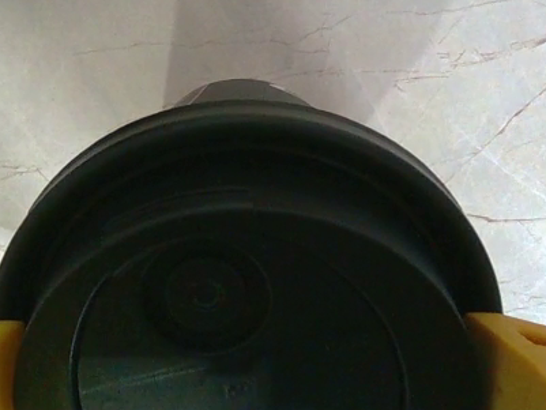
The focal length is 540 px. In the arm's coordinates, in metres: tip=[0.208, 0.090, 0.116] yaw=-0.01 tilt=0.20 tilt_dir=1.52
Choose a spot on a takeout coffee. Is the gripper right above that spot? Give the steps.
Takeout coffee: pixel (240, 320)
Spot straight below the gripper: (241, 348)
Gap right in the picture ≈ 0.000 m
Gap up in the picture ≈ 0.012 m
Picture right, in the arm's axes = (cos(yaw), sin(yaw)) = (cos(-0.01), sin(-0.01)) = (1.000, -0.010)
Picture up, in the arm's axes = (-sin(yaw), cos(yaw)) = (0.010, 1.000)
Move = gap right · picture right + gap up · picture up = 0.000 · (1.000, -0.010) + 0.012 · (0.010, 1.000) = (0.000, 0.012) m
Goal = tip + move = (0.208, 0.090) + (0.000, 0.012) = (0.208, 0.102) m
Distance to move = √(0.000² + 0.012²) = 0.012 m
Lined up (within 0.02 m)? 0.012 < 0.02, so yes
